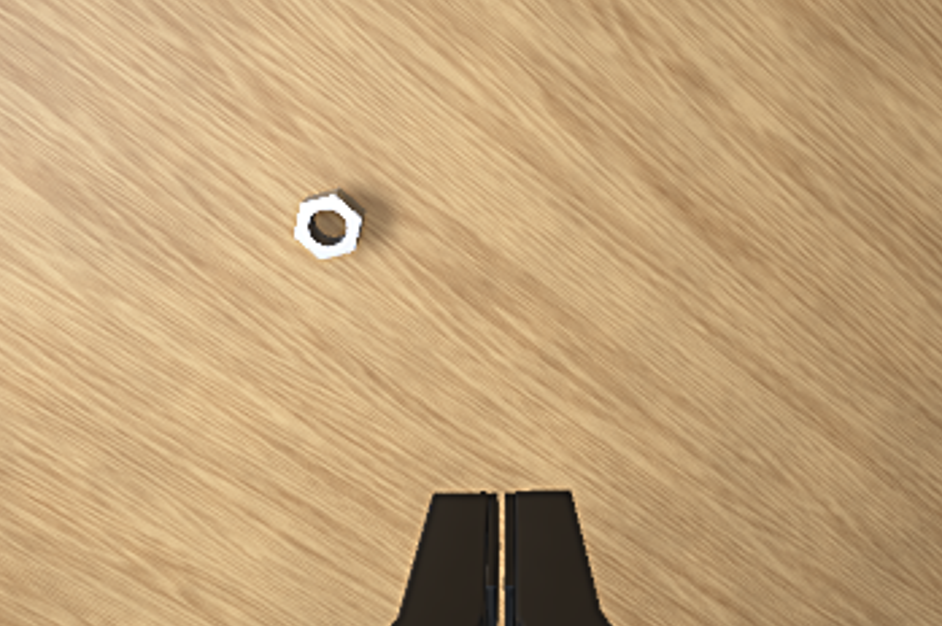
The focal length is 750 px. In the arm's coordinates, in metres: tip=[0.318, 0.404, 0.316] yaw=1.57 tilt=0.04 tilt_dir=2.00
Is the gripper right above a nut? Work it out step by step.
Nut: pixel (322, 241)
Where the gripper would land: (489, 160)
Error right in the image: about -0.092 m
Error up in the image: about -0.040 m
Image right, in the arm's axes = (cos(yaw), sin(yaw)) = (cos(1.57), sin(1.57)) = (0.001, 1.000)
Image up, in the arm's axes = (-sin(yaw), cos(yaw)) = (-1.000, 0.001)
Move = error right * image right + error up * image up = -0.092 * (0.001, 1.000) + (-0.040) * (-1.000, 0.001) = (0.040, -0.092) m
Goal = tip + move = (0.318, 0.404) + (0.040, -0.092) = (0.358, 0.312) m
Distance to move = sqrt(0.040^2 + (-0.092)^2) = 0.100 m
Lined up (within 0.02 m)? 0.100 >= 0.02, so no
